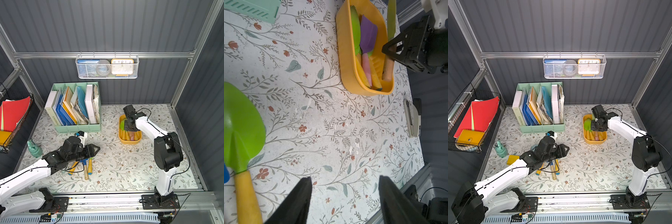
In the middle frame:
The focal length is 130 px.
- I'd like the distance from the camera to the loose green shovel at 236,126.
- Roughly 17.8cm.
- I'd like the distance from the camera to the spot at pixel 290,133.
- Roughly 22.7cm.
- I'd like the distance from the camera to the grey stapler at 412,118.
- Roughly 49.5cm.
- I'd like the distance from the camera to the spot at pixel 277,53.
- Roughly 23.3cm.
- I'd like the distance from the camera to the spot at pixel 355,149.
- Roughly 31.3cm.
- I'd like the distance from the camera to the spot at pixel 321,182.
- Roughly 24.7cm.
